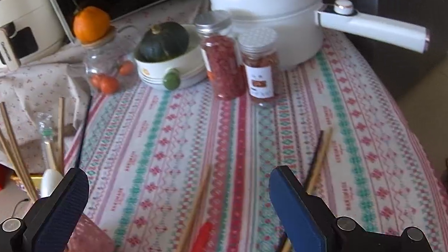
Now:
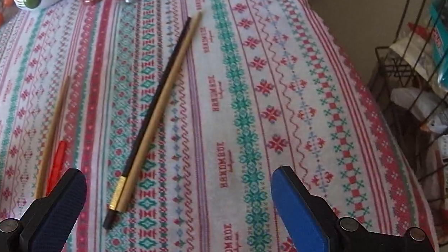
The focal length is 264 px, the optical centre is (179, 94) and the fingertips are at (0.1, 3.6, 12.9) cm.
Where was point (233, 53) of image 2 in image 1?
[359, 165]
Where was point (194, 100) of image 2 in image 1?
[332, 200]
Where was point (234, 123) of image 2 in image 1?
[361, 219]
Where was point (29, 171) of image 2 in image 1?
[162, 245]
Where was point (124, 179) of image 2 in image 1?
out of view
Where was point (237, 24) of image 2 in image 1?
[360, 141]
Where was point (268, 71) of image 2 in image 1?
[384, 181]
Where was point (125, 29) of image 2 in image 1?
[265, 131]
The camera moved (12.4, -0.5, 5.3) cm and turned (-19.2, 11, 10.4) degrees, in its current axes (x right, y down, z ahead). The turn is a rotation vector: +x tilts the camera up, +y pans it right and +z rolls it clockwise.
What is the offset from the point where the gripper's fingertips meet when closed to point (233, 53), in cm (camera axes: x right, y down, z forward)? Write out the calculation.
Match in image 1: (359, 165)
Lens distortion: too large to triangulate
Depth by eye ≈ 27.2 cm
Right of the camera ≈ 5.7 cm
Down from the camera ≈ -4.3 cm
Offset = (right, down, depth) − fingertips = (5.7, -4.3, 27.2) − (0.1, 3.6, 12.9) = (5.6, -7.9, 14.3) cm
Is that point where the fingertips would close? no
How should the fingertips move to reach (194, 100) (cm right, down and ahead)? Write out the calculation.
Match in image 1: (332, 200)
Lens distortion: too large to triangulate
Depth by eye ≈ 25.7 cm
Right of the camera = (x − centre x) × depth / focal length = (194 − 179) × 25.7 / 264 = 1.5 cm
Down from the camera = (y − centre y) × depth / focal length = (100 − 94) × 25.7 / 264 = 0.6 cm
Offset = (right, down, depth) − fingertips = (1.5, 0.6, 25.7) − (0.1, 3.6, 12.9) = (1.4, -3.0, 12.8) cm
Is that point where the fingertips would close? no
